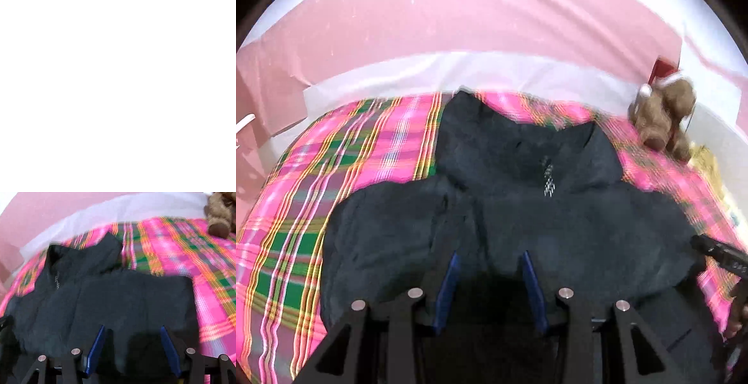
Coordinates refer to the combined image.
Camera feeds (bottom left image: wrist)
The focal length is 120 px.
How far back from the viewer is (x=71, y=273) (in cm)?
27.4

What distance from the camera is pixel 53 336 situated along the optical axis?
14.6 centimetres

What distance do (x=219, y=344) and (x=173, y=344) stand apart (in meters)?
0.129

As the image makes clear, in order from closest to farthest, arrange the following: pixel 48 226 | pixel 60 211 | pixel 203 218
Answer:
pixel 203 218, pixel 60 211, pixel 48 226

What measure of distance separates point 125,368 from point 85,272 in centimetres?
20.9

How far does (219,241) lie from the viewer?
32.6 cm

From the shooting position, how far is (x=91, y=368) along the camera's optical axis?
0.209 ft

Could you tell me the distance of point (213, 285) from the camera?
20.3 centimetres

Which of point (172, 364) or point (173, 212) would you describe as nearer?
point (172, 364)

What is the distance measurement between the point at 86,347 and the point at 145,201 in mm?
702

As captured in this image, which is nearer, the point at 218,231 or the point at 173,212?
the point at 218,231

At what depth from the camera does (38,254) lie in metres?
0.716

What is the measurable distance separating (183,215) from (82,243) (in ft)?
1.916

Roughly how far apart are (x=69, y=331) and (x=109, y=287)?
85 mm

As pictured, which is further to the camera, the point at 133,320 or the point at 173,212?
the point at 173,212

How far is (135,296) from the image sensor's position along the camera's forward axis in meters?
0.156

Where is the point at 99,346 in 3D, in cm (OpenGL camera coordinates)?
(-1.6, -4.7, -8.9)

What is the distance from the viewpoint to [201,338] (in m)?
0.140

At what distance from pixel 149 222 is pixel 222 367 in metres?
0.654

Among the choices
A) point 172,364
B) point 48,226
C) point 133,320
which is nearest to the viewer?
point 172,364

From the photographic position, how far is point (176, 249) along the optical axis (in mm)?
342

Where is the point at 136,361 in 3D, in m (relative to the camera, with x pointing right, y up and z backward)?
(0.016, -0.073, -0.103)

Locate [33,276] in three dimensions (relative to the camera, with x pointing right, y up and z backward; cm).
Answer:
(-42.0, 6.3, -49.3)
